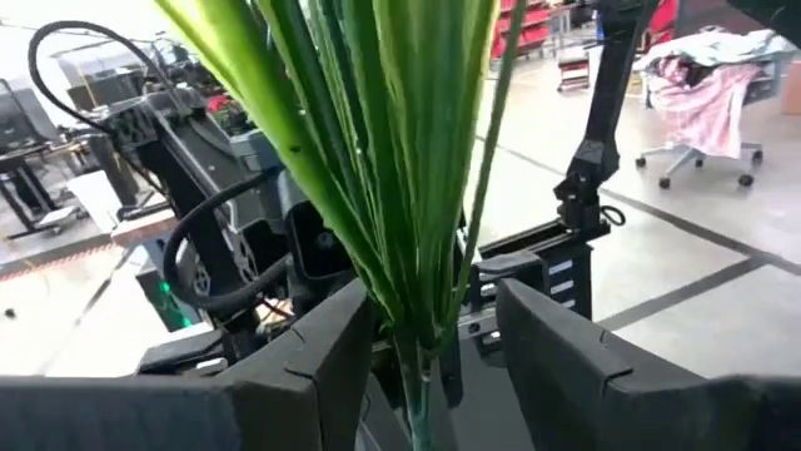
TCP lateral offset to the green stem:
Left 0.6 cm
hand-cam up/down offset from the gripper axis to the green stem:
Down 1.9 cm
